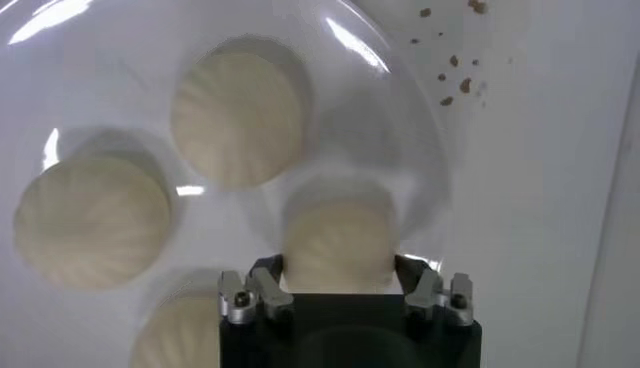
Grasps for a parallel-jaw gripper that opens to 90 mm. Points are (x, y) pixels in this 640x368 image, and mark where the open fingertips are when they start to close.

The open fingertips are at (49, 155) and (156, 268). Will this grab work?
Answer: Yes

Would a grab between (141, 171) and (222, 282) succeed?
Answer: No

